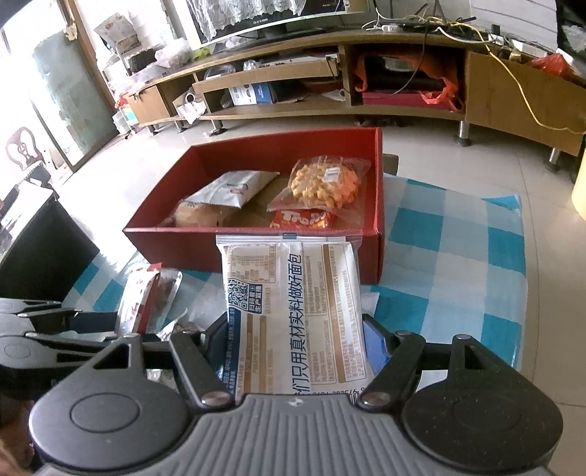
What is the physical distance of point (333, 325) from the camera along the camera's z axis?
0.135m

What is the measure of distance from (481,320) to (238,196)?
27.5 centimetres

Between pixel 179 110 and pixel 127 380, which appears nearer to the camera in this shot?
pixel 127 380

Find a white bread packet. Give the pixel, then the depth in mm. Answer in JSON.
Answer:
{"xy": [293, 311], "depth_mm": 139}

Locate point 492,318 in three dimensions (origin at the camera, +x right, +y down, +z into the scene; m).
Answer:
(0.176, 0.057, 0.193)

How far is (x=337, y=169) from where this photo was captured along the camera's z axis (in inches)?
12.36

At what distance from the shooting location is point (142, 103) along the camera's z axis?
4.443 feet

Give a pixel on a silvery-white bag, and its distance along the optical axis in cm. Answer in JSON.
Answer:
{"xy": [234, 188], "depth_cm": 30.3}

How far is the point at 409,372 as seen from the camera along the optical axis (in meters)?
0.067

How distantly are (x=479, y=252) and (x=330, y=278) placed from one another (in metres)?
0.194

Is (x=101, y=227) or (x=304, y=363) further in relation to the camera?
(x=101, y=227)

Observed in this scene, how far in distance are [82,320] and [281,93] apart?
1121 mm

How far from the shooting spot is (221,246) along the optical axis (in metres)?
0.159

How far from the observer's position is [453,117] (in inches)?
27.51

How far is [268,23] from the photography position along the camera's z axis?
835mm

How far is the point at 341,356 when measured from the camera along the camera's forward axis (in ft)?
0.415

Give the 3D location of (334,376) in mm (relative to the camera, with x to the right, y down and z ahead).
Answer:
(19, 58, 121)

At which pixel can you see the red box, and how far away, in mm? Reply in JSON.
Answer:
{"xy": [377, 205], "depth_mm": 213}

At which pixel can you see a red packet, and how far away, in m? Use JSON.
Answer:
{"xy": [304, 219], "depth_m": 0.294}

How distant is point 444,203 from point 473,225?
48 mm

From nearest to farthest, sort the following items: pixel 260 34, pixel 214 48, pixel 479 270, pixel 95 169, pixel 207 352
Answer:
pixel 207 352 < pixel 479 270 < pixel 260 34 < pixel 214 48 < pixel 95 169
